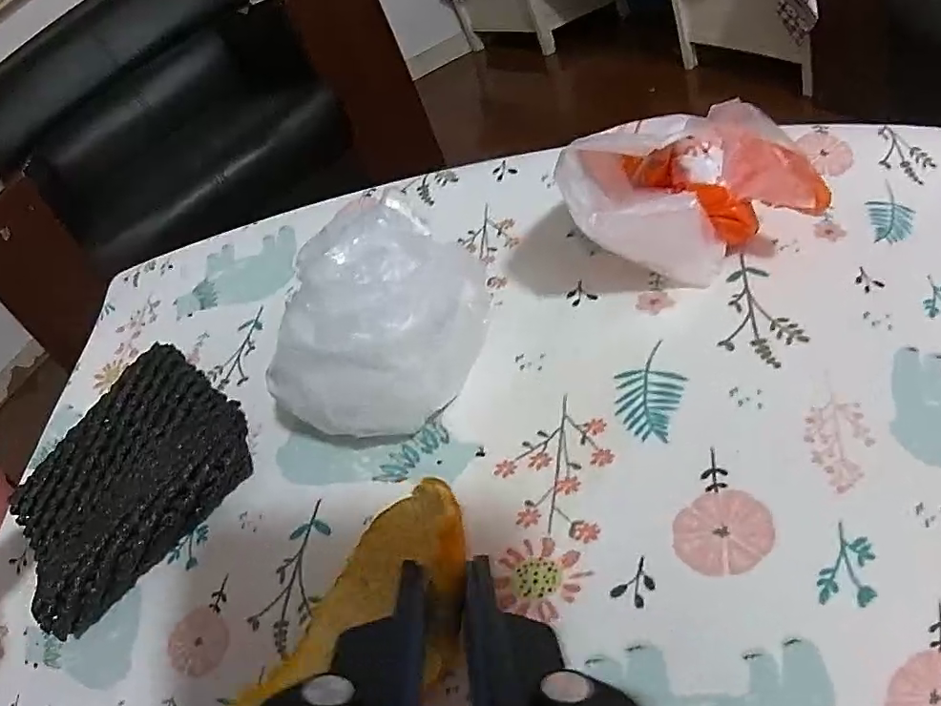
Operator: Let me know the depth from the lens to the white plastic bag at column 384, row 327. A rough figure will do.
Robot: 13 centimetres
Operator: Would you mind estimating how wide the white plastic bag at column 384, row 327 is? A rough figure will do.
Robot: 5 centimetres
